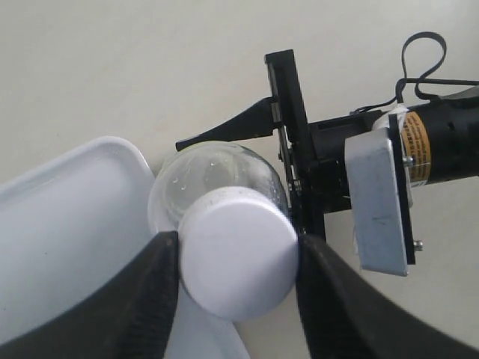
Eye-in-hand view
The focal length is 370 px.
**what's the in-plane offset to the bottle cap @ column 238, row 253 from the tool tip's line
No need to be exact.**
Left by 2 mm; up by 14 mm.

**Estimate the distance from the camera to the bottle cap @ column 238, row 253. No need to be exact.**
100 mm.

